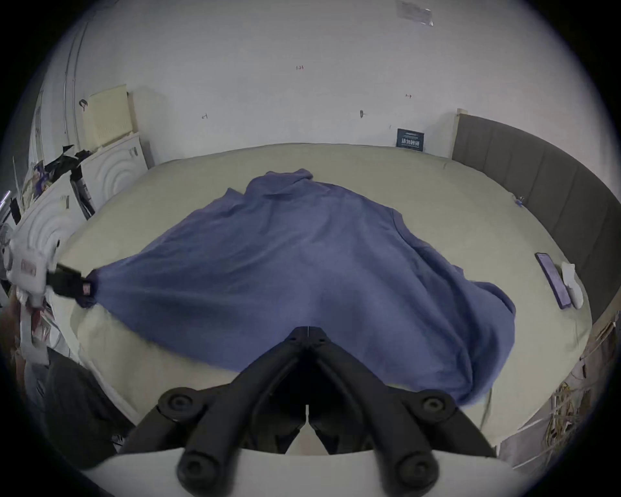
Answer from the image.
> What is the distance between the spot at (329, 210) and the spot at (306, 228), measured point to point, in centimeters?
Close to 6.3 cm.
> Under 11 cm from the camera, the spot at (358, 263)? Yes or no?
No
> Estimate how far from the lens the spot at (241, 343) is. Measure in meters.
Roughly 0.168 m from the viewpoint.
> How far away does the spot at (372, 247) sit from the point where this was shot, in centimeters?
Roughly 24.8 cm from the viewpoint.
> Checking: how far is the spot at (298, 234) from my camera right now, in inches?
Roughly 10.8 in from the viewpoint.
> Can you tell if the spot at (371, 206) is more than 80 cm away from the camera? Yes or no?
No
